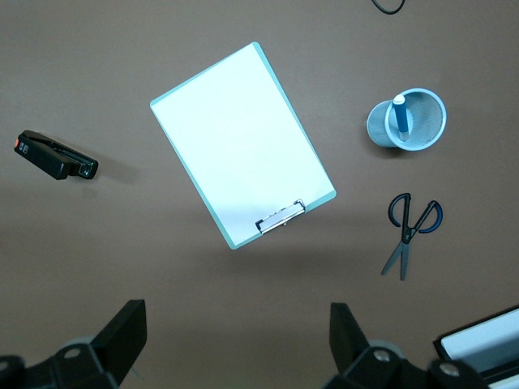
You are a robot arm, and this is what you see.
(1) For this image, determine the depth of the blue marker at (399, 101). No need to be exact.
Solution: 44cm
(2) Set the gripper width for the clipboard at (231, 126): how wide is it? No need to be exact.
Solution: 22cm
(3) Can you tell how far the clipboard at (231, 126) is from the camera? No need to be exact.
Solution: 56cm
